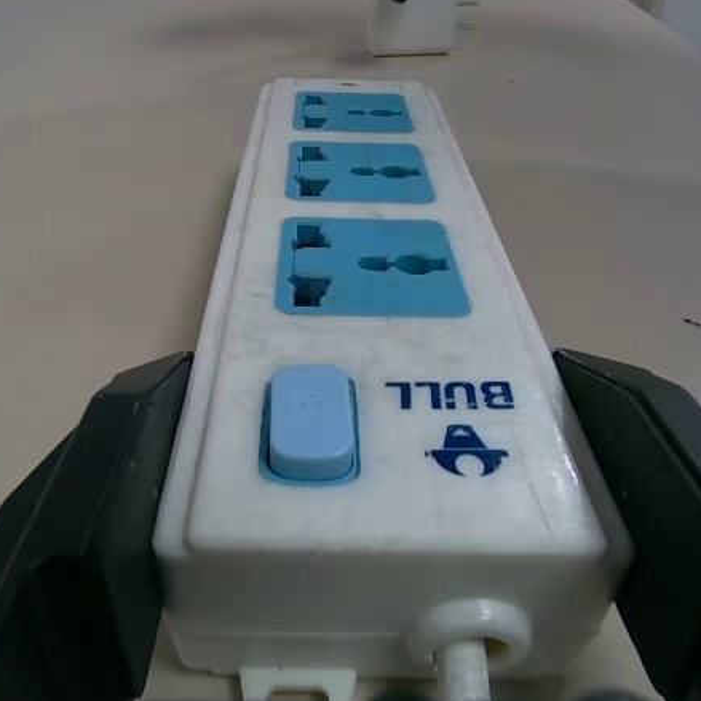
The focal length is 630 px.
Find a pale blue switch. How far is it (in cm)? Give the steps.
Pixel: (312, 430)
Edge pixels: (270, 423), (355, 423)
Span in pixels = 355 − 270 = 85 px
Actual span ≈ 1.1 cm
Depth = focal length × actual span / span in pixels = 630 × 1.1 / 85 = 8.2 cm
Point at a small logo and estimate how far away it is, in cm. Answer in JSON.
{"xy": [463, 441], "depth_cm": 8.2}
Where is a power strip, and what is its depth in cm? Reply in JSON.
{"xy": [379, 505], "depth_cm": 7.4}
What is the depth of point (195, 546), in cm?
7.0
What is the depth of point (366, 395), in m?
0.088
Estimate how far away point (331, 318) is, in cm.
10.3
